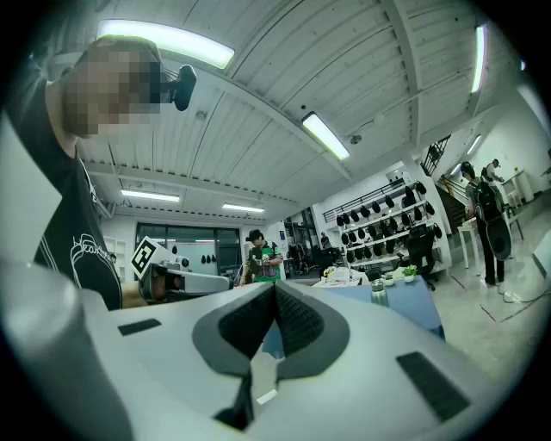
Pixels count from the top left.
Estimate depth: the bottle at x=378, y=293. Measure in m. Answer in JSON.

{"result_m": 0.42}

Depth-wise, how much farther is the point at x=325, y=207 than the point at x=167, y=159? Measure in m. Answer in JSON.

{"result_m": 5.24}

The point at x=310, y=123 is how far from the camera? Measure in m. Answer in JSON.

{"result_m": 1.32}

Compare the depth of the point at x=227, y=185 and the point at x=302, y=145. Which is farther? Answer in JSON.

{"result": "point at x=227, y=185"}

